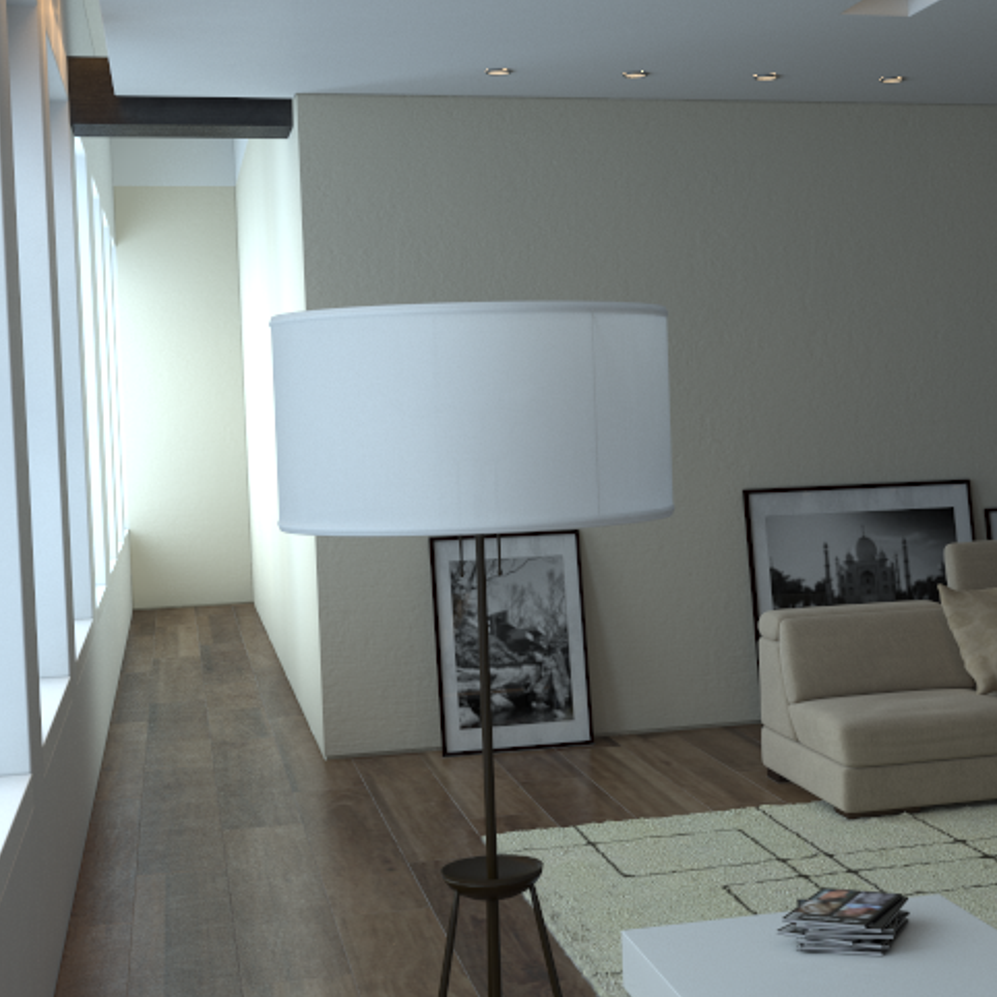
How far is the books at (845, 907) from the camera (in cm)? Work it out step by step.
Opposite edges: (796, 904), (903, 910)
Real span: about 27.2 cm
Apparent span = sqrt((903 - 796)^2 + (910 - 904)^2) = 107 px
Focal length: about 1830 px
Depth = focal length * real span / apparent span = 1830 * 27.2 / 107 = 465.2 cm
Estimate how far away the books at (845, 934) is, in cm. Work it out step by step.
Opposite edges: (796, 933), (907, 923)
Real span: about 28.6 cm
Apparent span = sqrt((907 - 796)^2 + (933 - 923)^2) = 111 px
Depth = focal length * real span / apparent span = 1830 * 28.6 / 111 = 471.5 cm
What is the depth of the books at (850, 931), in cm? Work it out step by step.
Opposite edges: (777, 929), (909, 920)
Real span: about 33.8 cm
Apparent span = sqrt((909 - 777)^2 + (929 - 920)^2) = 132 px
Depth = focal length * real span / apparent span = 1830 * 33.8 / 132 = 468.6 cm
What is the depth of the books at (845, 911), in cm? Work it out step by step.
Opposite edges: (790, 911), (902, 912)
Real span: about 28.4 cm
Apparent span = sqrt((902 - 790)^2 + (912 - 911)^2) = 112 px
Depth = focal length * real span / apparent span = 1830 * 28.4 / 112 = 464.0 cm
